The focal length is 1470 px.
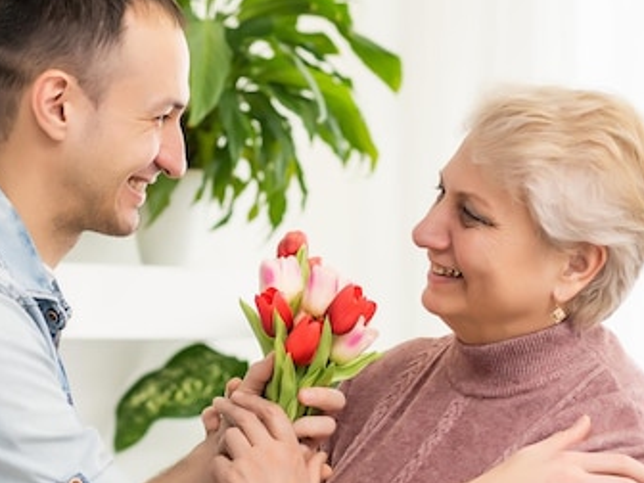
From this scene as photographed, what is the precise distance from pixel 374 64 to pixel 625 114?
163cm

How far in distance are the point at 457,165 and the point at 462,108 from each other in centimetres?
202

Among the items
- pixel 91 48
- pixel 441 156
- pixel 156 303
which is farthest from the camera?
pixel 441 156

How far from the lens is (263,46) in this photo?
3.89m

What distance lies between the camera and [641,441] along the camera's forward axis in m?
1.67

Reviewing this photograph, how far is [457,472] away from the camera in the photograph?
70.5 inches

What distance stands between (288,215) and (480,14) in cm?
74

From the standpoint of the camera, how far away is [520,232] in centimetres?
181

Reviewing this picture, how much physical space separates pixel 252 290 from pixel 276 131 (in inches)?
15.6

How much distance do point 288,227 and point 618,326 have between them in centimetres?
103

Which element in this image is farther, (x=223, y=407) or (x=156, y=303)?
(x=156, y=303)

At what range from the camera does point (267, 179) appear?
334cm

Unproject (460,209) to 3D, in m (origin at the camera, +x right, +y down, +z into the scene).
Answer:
(0.18, -0.04, 1.85)

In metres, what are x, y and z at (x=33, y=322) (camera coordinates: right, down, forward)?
(-0.29, 0.08, 1.48)

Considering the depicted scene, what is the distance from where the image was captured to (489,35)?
3.77 metres

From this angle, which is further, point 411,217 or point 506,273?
point 411,217

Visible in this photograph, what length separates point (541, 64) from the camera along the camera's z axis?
3578 mm

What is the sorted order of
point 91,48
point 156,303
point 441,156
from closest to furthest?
point 91,48, point 156,303, point 441,156

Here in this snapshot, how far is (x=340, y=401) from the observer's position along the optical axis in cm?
180

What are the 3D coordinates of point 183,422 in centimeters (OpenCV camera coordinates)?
(-35, 46, 375)

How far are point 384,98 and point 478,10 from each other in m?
0.43

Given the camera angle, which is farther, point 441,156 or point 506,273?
point 441,156

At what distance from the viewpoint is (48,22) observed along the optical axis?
1.58m
